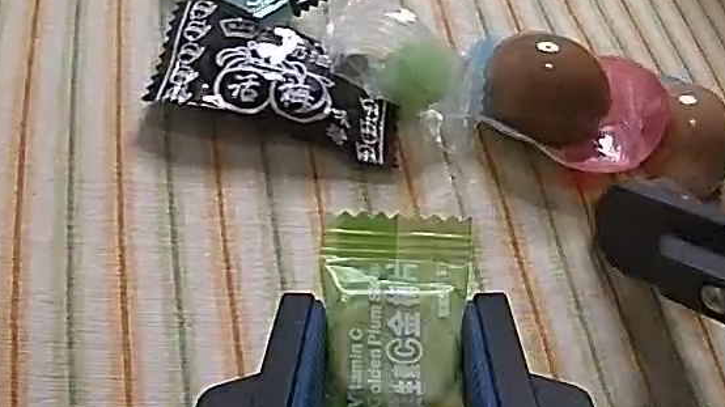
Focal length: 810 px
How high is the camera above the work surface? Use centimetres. 12.4 cm.
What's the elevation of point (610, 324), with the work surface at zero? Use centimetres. 0.0 cm.
